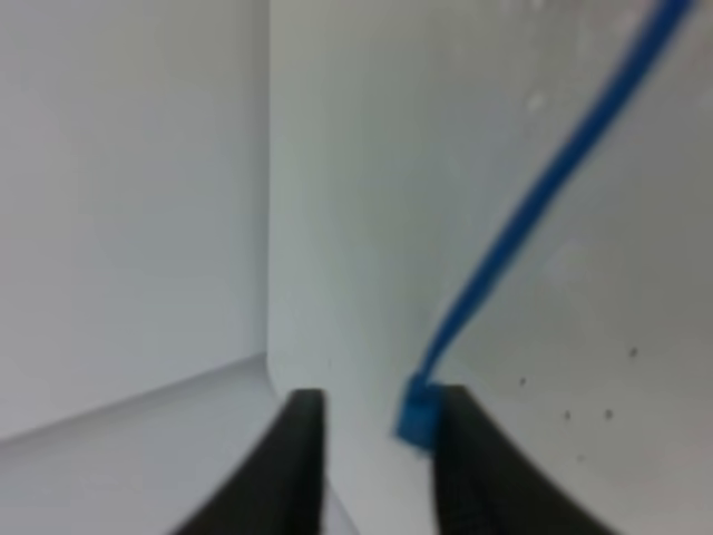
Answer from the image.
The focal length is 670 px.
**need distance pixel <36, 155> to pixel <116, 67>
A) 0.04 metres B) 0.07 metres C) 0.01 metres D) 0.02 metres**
B

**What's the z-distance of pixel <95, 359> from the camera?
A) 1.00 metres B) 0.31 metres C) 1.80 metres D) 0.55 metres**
D

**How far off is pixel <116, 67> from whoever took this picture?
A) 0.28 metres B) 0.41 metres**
B

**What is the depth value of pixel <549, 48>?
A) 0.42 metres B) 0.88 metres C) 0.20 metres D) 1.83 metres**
C

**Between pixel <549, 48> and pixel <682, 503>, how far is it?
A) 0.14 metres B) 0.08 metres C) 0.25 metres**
A

